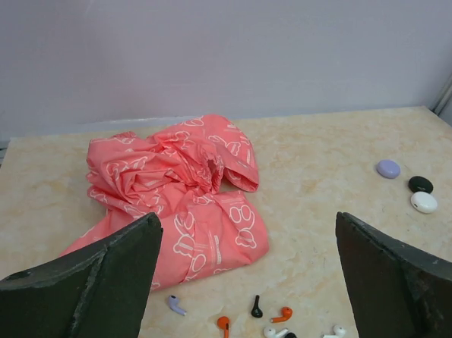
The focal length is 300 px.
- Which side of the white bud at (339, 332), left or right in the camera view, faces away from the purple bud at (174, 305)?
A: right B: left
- A: right
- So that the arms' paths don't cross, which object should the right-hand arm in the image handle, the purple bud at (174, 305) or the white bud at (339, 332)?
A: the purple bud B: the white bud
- B: the white bud
